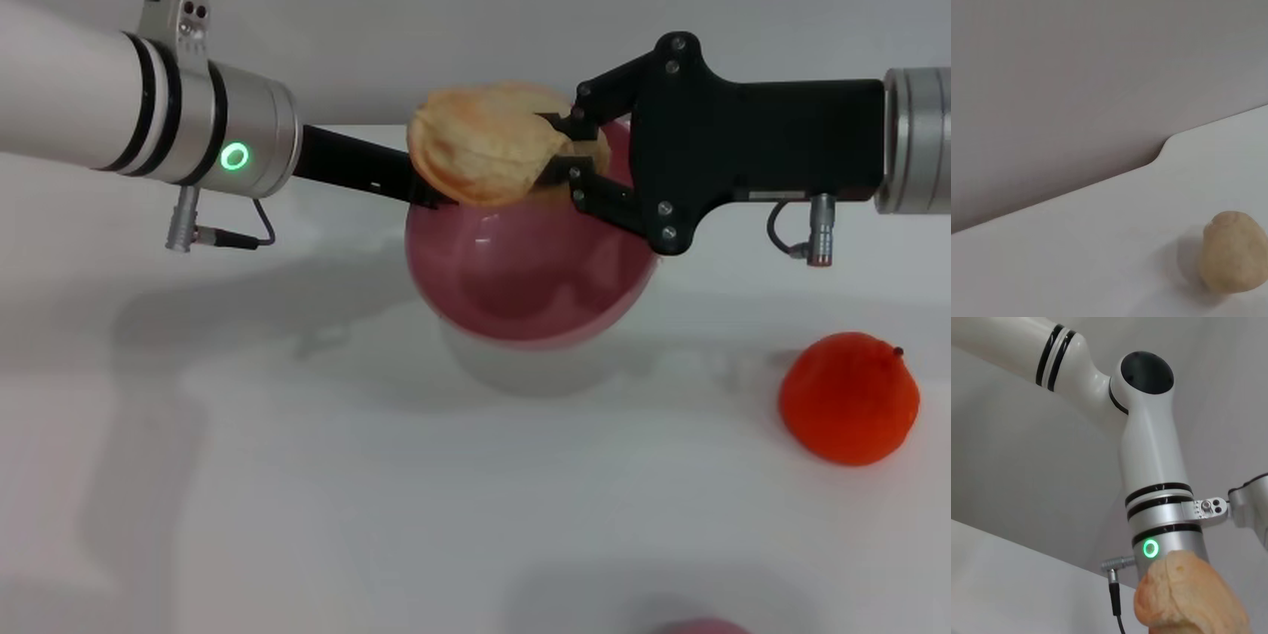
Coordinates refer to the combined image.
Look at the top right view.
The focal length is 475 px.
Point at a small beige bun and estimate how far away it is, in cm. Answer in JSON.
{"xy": [1237, 252], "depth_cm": 34.1}
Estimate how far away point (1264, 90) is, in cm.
56.0
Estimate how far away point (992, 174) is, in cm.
35.7
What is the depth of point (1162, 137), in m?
0.481
